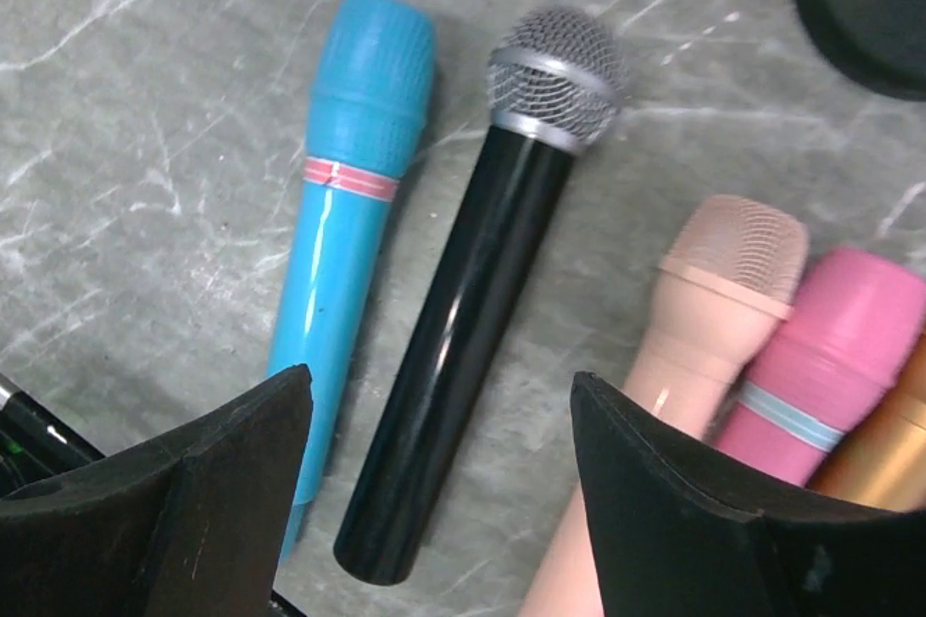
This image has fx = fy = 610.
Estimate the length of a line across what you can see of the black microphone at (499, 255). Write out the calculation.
True size: about 23.1 cm
Edge pixels: (394, 583), (578, 10)
Size in pixels = sqrt((578 - 394)^2 + (583 - 10)^2) = 602 px
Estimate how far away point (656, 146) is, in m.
0.248
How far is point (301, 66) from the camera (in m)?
0.258
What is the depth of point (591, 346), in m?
0.258
